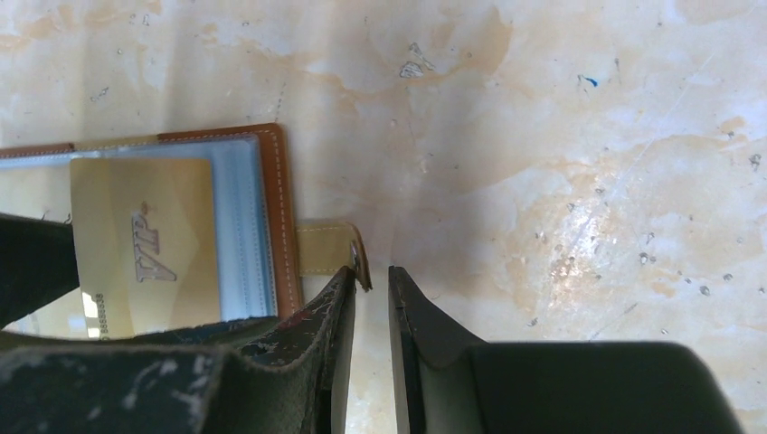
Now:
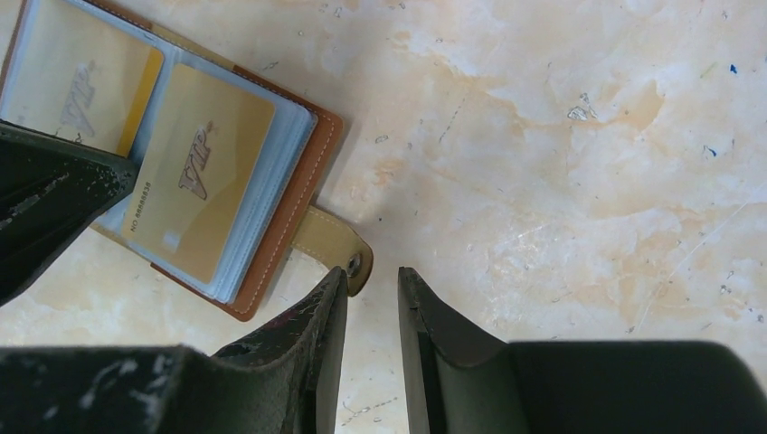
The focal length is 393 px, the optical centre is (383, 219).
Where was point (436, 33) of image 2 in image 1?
[240, 17]
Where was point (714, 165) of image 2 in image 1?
[598, 98]
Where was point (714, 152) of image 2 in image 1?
[593, 81]
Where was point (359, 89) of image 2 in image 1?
[183, 97]
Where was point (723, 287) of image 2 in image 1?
[643, 256]
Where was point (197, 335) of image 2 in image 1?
hidden
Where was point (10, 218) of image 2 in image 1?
moved
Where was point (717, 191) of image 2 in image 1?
[609, 131]
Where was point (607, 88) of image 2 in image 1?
[438, 30]
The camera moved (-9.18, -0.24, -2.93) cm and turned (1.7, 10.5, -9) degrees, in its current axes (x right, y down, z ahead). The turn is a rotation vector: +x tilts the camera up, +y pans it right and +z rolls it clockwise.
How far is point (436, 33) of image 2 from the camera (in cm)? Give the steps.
Same point in image 1: (240, 17)
Lens distortion: small
Corrected for the turn = (240, 17) rotated by (-1.7, -10.5, 9) degrees = (191, -11)
Disparity in x = 191 - 436 = -245 px
Pixels from centre = 191 - 383 = -192 px
Depth = (focal length · move right - pixels from centre · move ahead) / disparity = (393 · (-9.18) - (-192) · (-2.93)) / (-245) = (-3607.74 - 562.56) / (-245) = -4170.3 / (-245) = 17.0 cm
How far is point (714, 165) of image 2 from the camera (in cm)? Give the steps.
Same point in image 1: (598, 98)
Lens distortion: small
Corrected for the turn = (598, 98) rotated by (-1.7, -10.5, 9) degrees = (525, 146)
Disparity in x = 525 - 714 = -189 px
Pixels from centre = 525 - 383 = 142 px
Depth = (focal length · move right - pixels from centre · move ahead) / disparity = (393 · (-9.18) - 142 · (-2.93)) / (-189) = (-3607.74 - (-416.06)) / (-189) = -3191.68 / (-189) = 16.9 cm
